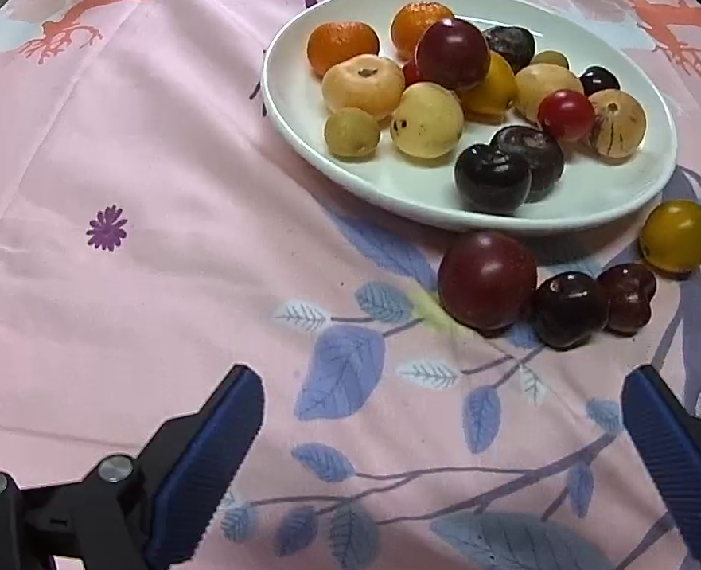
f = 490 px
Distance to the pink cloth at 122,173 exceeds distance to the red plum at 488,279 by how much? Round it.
7 centimetres
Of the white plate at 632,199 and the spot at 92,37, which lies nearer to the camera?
The white plate at 632,199
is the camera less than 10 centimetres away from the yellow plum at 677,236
No
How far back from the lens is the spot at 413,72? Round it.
27 centimetres
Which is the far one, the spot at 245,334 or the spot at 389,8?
The spot at 389,8
